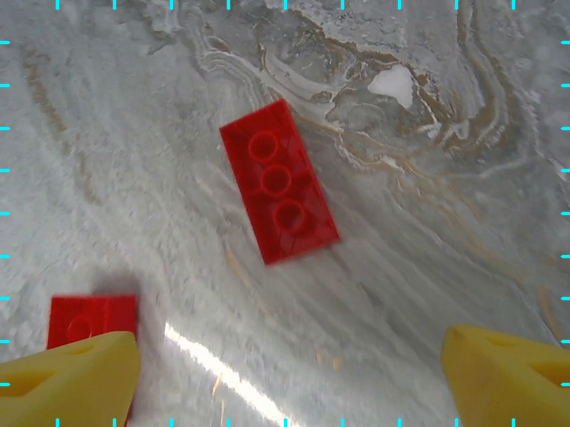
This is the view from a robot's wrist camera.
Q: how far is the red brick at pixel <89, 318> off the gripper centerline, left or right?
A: left: 8.9 cm
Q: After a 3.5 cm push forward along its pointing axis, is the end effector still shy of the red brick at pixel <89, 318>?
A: yes
